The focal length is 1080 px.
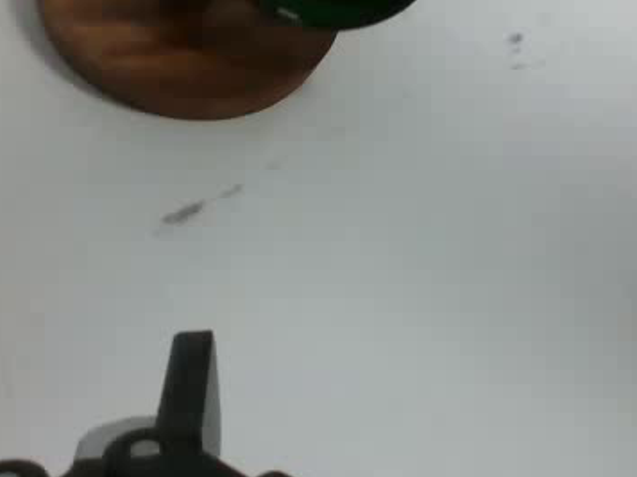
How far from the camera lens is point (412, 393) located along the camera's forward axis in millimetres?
441

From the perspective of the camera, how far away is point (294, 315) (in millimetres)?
444

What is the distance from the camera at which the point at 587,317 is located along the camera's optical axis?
1.607 feet

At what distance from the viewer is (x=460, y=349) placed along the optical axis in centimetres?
46.0

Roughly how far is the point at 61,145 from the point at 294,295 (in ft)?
0.386

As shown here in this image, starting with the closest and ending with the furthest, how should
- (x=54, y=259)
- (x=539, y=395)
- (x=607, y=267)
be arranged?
(x=54, y=259) < (x=539, y=395) < (x=607, y=267)

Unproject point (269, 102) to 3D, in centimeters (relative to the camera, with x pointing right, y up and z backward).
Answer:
(-2.3, 6.3, -49.5)

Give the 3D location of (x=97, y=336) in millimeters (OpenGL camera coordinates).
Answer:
(-85, -38, -413)

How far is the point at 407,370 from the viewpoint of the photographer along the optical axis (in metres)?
0.446

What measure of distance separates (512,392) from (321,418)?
0.285ft

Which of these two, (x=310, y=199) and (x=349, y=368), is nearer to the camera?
(x=349, y=368)

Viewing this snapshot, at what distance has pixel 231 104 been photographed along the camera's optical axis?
0.481 metres

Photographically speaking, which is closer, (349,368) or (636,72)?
(349,368)

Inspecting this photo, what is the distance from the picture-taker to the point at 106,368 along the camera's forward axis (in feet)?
1.334

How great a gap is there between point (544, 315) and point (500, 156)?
0.086 metres

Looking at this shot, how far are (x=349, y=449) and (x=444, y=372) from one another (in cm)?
5.7

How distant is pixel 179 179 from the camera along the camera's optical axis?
1.520ft

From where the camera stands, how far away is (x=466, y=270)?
483mm

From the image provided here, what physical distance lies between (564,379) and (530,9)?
22.0 cm

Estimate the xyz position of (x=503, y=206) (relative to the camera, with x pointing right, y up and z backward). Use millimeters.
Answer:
(86, 15, -509)

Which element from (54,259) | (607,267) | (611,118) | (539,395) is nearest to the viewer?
(54,259)

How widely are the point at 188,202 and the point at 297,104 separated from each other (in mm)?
81
